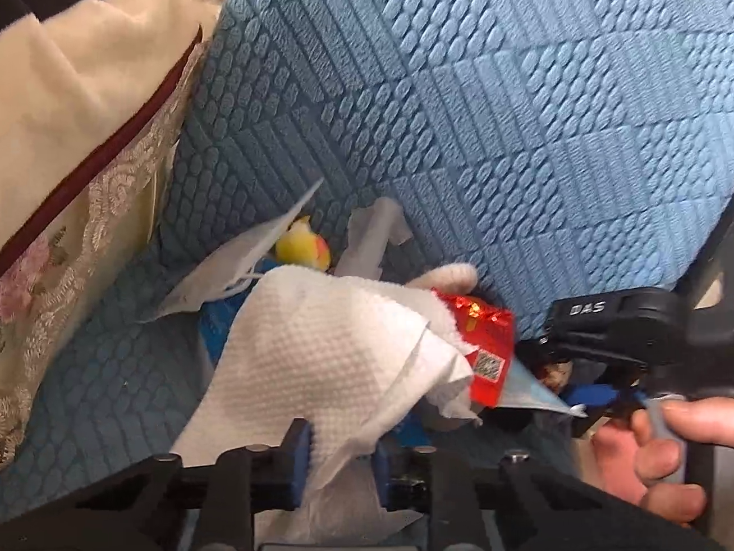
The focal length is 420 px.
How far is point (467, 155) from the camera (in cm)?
22.2
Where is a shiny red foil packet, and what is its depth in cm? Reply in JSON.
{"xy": [483, 345], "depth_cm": 20.5}
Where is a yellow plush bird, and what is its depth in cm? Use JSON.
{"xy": [303, 249], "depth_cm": 24.0}
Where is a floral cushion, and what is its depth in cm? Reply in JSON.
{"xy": [6, 260], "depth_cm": 11.1}
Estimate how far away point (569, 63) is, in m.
0.18
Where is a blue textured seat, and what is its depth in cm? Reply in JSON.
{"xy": [107, 384], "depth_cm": 18.9}
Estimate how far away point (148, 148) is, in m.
0.19
